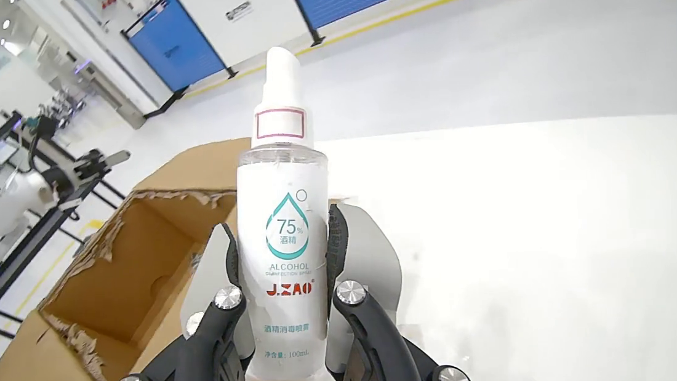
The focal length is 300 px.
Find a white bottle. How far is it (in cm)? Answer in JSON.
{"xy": [283, 178], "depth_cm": 10.8}
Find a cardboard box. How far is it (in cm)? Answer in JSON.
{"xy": [111, 313], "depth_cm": 48.7}
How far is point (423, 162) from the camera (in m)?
0.45
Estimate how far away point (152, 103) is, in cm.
454.9
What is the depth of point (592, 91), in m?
1.13
